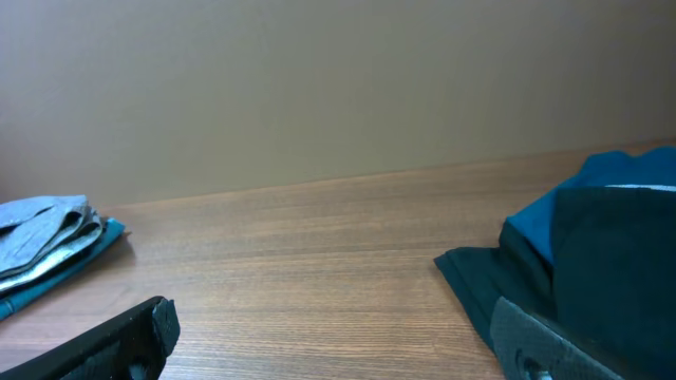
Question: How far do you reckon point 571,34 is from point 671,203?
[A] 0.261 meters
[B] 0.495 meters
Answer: [A] 0.261 meters

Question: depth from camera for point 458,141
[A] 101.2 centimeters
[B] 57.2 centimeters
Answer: [B] 57.2 centimeters

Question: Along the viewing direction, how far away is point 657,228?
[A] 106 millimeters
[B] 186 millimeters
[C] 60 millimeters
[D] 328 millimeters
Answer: [D] 328 millimeters

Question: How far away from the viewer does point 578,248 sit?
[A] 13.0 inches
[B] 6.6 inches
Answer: [A] 13.0 inches

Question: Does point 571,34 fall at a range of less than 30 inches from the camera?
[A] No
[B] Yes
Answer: [B] Yes

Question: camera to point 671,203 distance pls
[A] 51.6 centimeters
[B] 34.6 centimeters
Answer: [B] 34.6 centimeters

